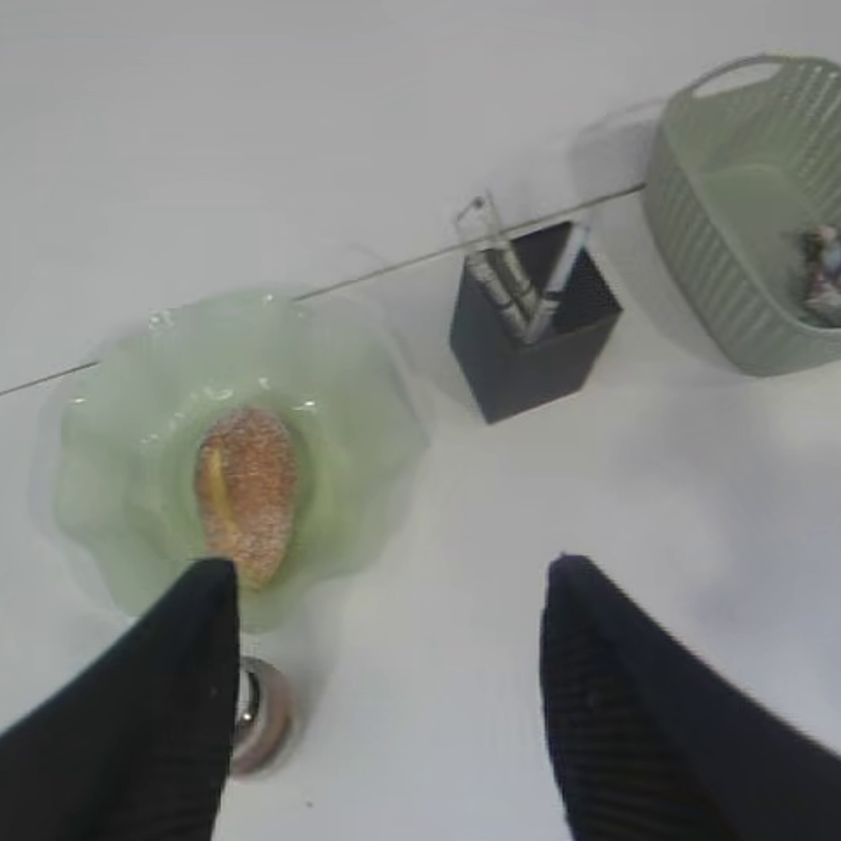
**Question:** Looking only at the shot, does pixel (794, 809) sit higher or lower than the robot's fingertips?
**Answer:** Lower

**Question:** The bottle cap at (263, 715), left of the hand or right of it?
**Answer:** Left

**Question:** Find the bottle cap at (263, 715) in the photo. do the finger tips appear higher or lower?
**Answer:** Higher

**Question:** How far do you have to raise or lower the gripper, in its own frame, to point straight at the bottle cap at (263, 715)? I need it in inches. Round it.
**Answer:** 8 in down

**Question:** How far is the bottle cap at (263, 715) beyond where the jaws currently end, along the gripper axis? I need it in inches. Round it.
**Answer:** Approximately 8 in

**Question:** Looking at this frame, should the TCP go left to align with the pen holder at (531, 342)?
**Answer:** No

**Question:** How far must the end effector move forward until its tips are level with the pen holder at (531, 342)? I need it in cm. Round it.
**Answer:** Approximately 42 cm

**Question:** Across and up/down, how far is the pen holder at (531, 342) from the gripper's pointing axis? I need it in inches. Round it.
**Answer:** 4 in right, 4 in down

